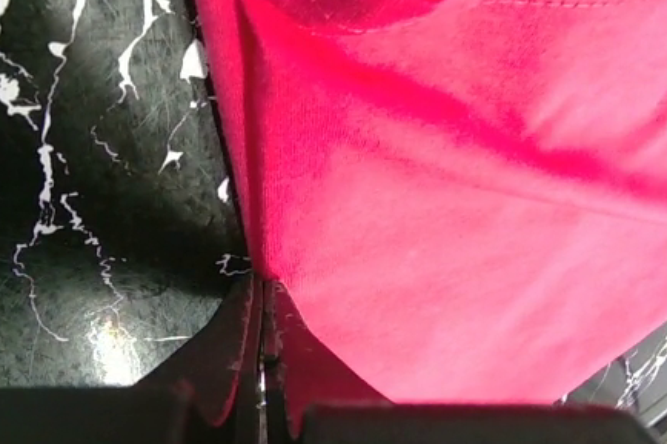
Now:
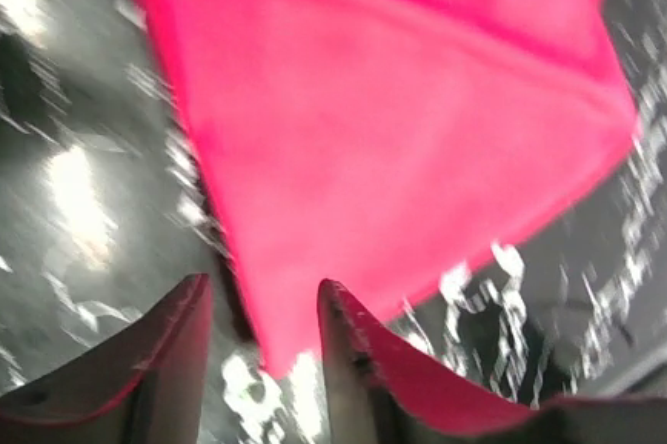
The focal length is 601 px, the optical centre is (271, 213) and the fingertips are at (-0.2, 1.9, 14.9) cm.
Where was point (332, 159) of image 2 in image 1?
[432, 324]
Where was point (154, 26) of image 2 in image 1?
[259, 209]
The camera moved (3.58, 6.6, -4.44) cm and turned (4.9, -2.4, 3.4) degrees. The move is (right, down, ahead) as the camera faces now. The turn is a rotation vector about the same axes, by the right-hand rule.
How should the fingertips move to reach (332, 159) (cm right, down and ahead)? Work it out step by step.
Same point in image 1: (432, 324)
Lens distortion: small
Corrected for the turn = (432, 324) rotated by (-4.9, 2.4, -3.4) degrees = (471, 369)
Parallax in y = 369 - 159 = 210 px
Pixels from centre = 369 - 213 = 156 px
Depth = (focal length × move down - pixels from centre × move ahead) / parallax = (601 × 6.6 - 156 × (-4.44)) / 210 = (3966.6 - (-692.64)) / 210 = 4659.24 / 210 = 22.2 cm
Right of the camera = (x - centre x) × depth / focal length = (332 - 271) × 22.2 / 601 = 2.3 cm
Down from the camera = (y - centre y) × depth / focal length = (159 - 213) × 22.2 / 601 = -2.0 cm
Offset = (right, down, depth) - fingertips = (2.3, -2.0, 22.2) - (-0.2, 1.9, 14.9) = (2.5, -3.9, 7.3) cm
Between the fingers? no
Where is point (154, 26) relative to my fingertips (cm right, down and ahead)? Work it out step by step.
Same point in image 1: (259, 209)
Lens distortion: small
Corrected for the turn = (259, 209) rotated by (-4.9, 2.4, -3.4) degrees = (285, 260)
Parallax in y = 260 - 26 = 234 px
Pixels from centre = 260 - 213 = 47 px
Depth = (focal length × move down - pixels from centre × move ahead) / parallax = (601 × 6.6 - 47 × (-4.44)) / 234 = (3966.6 - (-208.68)) / 234 = 4175.28 / 234 = 17.8 cm
Right of the camera = (x - centre x) × depth / focal length = (154 - 271) × 17.8 / 601 = -3.5 cm
Down from the camera = (y - centre y) × depth / focal length = (26 - 213) × 17.8 / 601 = -5.5 cm
Offset = (right, down, depth) - fingertips = (-3.5, -5.5, 17.8) - (-0.2, 1.9, 14.9) = (-3.3, -7.4, 2.9) cm
Between the fingers? no
